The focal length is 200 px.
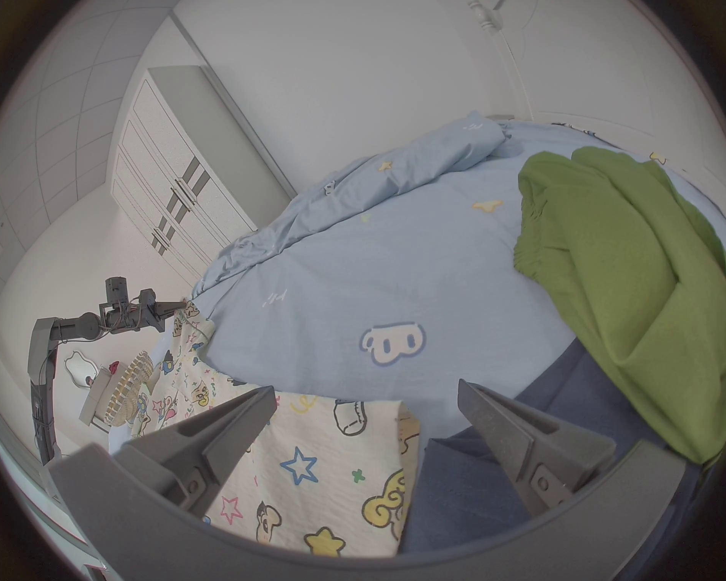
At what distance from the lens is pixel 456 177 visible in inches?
12.22

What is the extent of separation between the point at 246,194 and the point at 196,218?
485 millimetres

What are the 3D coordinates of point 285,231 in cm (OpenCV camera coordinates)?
(-21.3, -16.2, 51.4)

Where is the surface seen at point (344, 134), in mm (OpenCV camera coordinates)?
(-124, -1051, 1117)

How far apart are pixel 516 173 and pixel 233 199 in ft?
4.548

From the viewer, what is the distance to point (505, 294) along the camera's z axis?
0.405ft

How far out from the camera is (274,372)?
0.597 feet

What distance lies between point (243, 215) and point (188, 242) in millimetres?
778

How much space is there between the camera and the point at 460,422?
0.086 m

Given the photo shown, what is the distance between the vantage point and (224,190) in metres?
0.996

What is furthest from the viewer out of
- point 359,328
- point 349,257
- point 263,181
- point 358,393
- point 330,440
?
point 263,181

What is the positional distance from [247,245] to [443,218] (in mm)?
651

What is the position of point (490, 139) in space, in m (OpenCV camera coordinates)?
(0.247, -0.289, 0.282)

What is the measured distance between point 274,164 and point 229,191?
0.498m

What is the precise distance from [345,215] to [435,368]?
39.1cm

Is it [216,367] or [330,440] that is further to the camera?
[216,367]

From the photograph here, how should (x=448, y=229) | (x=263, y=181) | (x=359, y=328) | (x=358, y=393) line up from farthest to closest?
(x=263, y=181)
(x=448, y=229)
(x=359, y=328)
(x=358, y=393)

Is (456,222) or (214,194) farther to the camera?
(214,194)

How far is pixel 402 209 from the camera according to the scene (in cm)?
31.8

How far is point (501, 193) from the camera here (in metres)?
0.206

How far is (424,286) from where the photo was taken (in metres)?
0.169

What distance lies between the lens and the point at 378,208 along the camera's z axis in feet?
1.245

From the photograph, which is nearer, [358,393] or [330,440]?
[330,440]
